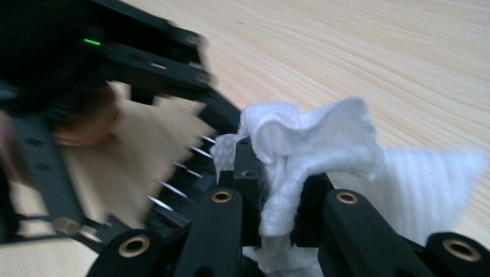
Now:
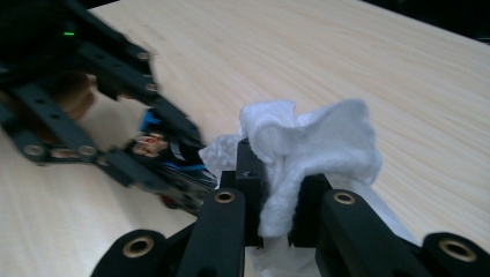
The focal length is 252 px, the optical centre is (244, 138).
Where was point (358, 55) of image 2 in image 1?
[411, 23]
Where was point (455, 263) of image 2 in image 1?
on the gripper
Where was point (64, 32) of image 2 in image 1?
moved
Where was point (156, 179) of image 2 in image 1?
moved
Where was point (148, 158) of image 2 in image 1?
moved
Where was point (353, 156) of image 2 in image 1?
moved
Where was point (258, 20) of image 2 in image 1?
out of view
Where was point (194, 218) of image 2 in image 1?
hidden
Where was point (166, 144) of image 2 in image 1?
moved
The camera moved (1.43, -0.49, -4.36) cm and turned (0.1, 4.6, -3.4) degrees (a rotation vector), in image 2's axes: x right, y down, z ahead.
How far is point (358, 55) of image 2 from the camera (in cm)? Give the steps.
Match in image 1: (411, 23)
Lens distortion: small
Without the rotation = (411, 23) rotated by (-0.1, -4.6, 3.4) degrees = (389, 38)
Disparity in x = 389 − 358 = 31 px
Pixels from centre = 389 − 244 = 145 px
Depth = (focal length × move right − pixels from centre × move ahead) / disparity = (252 × 1.43 − 145 × (-4.36)) / 31 = (360.36 − (-632.2)) / 31 = 992.56 / 31 = 32.0 cm
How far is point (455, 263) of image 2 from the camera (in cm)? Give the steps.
Match in image 1: it moves with the camera, so can't triangulate
Depth by eye ≈ 5.0 cm
